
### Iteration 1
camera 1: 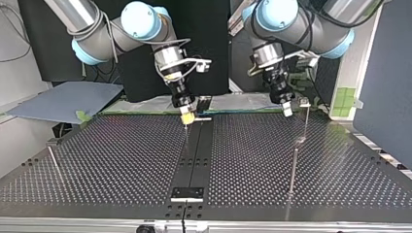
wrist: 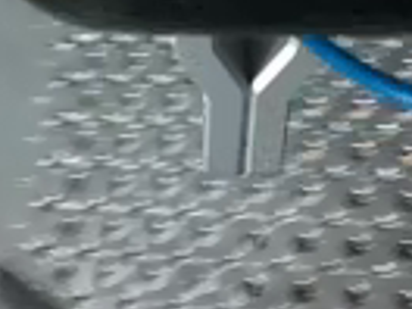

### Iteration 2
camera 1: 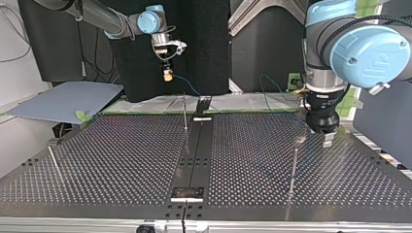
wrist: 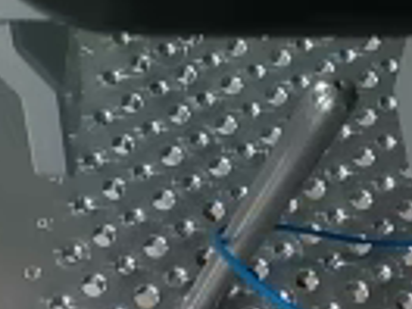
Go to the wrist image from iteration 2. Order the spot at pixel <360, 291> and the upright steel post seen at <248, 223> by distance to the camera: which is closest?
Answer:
The upright steel post seen at <248, 223>, it seems.
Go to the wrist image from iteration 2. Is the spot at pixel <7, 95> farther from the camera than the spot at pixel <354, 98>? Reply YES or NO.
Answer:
YES.
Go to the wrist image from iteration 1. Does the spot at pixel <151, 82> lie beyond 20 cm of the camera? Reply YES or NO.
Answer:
YES.
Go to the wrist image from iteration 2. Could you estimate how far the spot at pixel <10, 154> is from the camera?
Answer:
The depth is 36.5 cm.
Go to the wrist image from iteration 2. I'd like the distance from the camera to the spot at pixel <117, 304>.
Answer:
It's 34.8 cm away.
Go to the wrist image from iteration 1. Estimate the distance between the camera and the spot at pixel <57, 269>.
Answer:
39.7 cm.
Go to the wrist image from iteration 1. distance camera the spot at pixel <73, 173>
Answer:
41.2 cm from the camera.
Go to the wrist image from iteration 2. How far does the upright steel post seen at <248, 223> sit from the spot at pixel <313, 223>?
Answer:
Roughly 11.2 cm in a straight line.
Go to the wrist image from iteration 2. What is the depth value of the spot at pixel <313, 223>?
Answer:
The camera is 38.3 cm from the spot at pixel <313, 223>.
